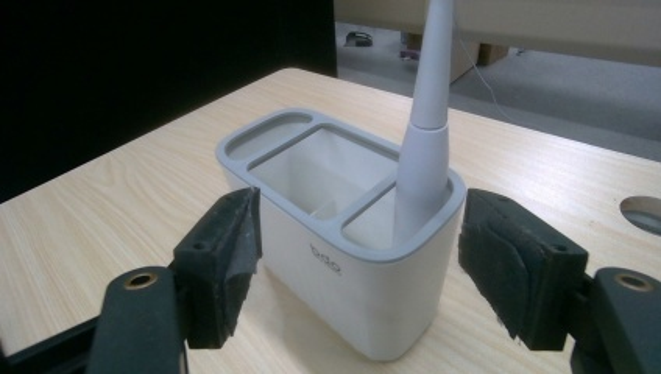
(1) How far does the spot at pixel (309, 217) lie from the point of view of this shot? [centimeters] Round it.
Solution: 16cm
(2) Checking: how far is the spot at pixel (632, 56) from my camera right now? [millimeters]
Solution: 1105mm
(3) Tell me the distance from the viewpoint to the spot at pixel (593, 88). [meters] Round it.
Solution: 1.58m
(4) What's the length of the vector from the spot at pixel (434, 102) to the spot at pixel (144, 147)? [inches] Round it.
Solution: 17in
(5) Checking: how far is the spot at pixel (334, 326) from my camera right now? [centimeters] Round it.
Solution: 23cm
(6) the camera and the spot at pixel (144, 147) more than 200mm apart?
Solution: Yes
